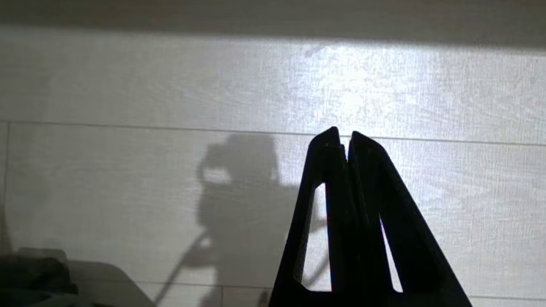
> How much distance lies between the surface at [433, 77] and the surface at [122, 196], point to point?
That's roughly 42.2 cm.
> Q: distance between the surface at [12, 125] and the surface at [201, 82]?
24.6 cm
> please estimate depth for the surface at [201, 82]
It's about 61.3 cm away.
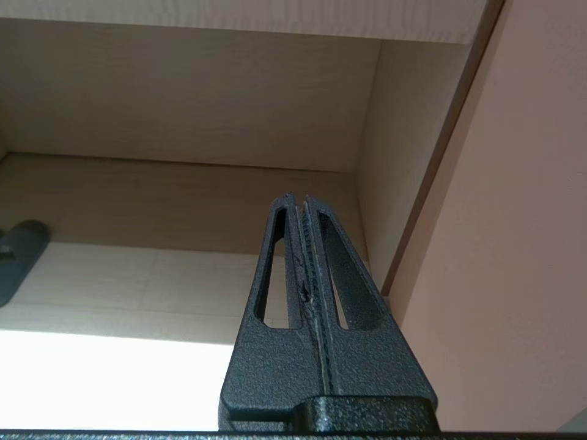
> How much distance lies between the surface at [75, 128] and the surface at [213, 90], point to point?
That's roughly 46.6 cm.
> Q: distance between the surface at [341, 112] and the surface at [9, 278]?
96.8 cm
> please estimate depth for the surface at [75, 128]
It's about 120.3 cm away.
